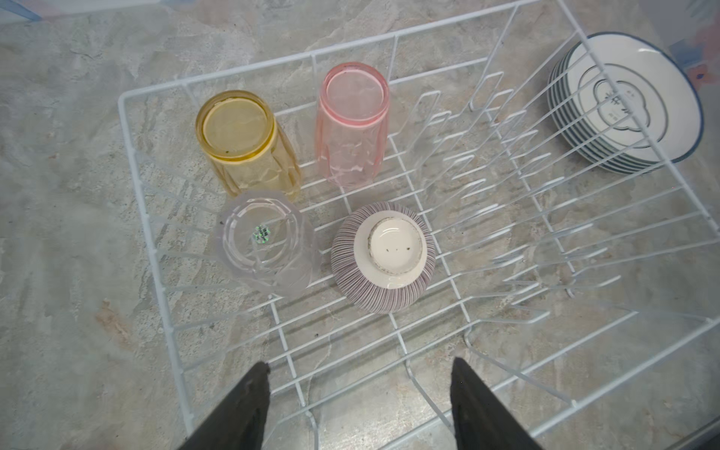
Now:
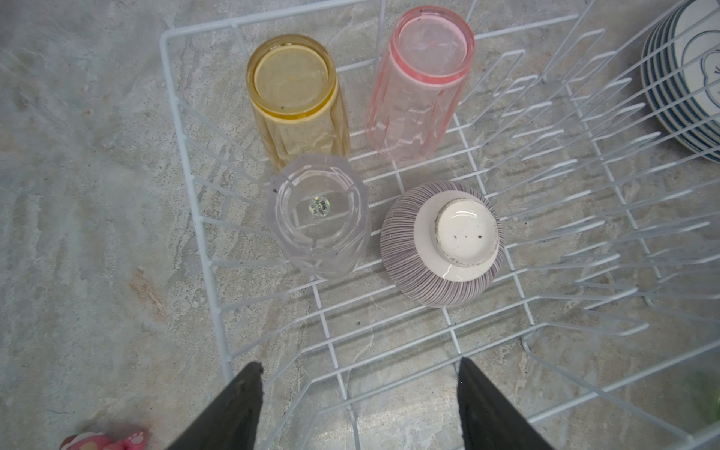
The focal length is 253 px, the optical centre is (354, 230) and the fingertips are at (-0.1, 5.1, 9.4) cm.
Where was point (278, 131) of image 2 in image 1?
[226, 170]
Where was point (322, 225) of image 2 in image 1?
[265, 251]
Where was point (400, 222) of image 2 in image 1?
[344, 241]
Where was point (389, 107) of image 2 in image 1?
[326, 143]
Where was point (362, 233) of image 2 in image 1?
[297, 256]
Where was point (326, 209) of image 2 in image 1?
[267, 236]
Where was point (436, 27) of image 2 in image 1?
[358, 79]
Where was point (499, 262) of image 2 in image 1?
[430, 269]
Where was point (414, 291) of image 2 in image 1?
[360, 301]
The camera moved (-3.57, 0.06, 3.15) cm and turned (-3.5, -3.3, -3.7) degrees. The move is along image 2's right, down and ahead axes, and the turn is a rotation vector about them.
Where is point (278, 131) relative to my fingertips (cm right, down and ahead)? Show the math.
In image 1: (226, 170)
Lens distortion: small
Corrected for the turn = (226, 170) rotated by (3.5, 3.3, 3.7) degrees = (246, 148)
Parallax in x = 246 - 278 = -32 px
Pixels from centre = 246 - 354 = -108 px
Depth = (focal length × move right - pixels from centre × move ahead) / parallax = (253 × (-3.57) - (-108) × 3.15) / (-32) = (-903.21 - (-340.2)) / (-32) = -563.01 / (-32) = 17.6 cm
Right of the camera ≈ -5.3 cm
Down from the camera ≈ -6.5 cm
Offset = (right, down, depth) - fingertips = (-5.3, -6.5, 17.6) - (-0.1, 5.1, 9.4) = (-5.2, -11.6, 8.2) cm
Between the fingers? no
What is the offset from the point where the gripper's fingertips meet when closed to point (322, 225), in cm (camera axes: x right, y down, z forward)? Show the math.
In image 1: (265, 251)
Lens distortion: small
Corrected for the turn = (265, 251) rotated by (3.5, 3.3, 3.7) degrees = (281, 230)
Parallax in x = 281 - 322 = -41 px
Pixels from centre = 281 - 354 = -73 px
Depth = (focal length × move right - pixels from centre × move ahead) / parallax = (253 × (-3.57) - (-73) × 3.15) / (-41) = (-903.21 - (-229.95)) / (-41) = -673.26 / (-41) = 16.4 cm
Right of the camera = (x - centre x) × depth / focal length = (322 - 354) × 16.4 / 253 = -2.1 cm
Down from the camera = (y - centre y) × depth / focal length = (225 - 230) × 16.4 / 253 = -0.3 cm
Offset = (right, down, depth) - fingertips = (-2.1, -0.3, 16.4) - (-0.1, 5.1, 9.4) = (-2.0, -5.4, 7.0) cm
Between the fingers? no
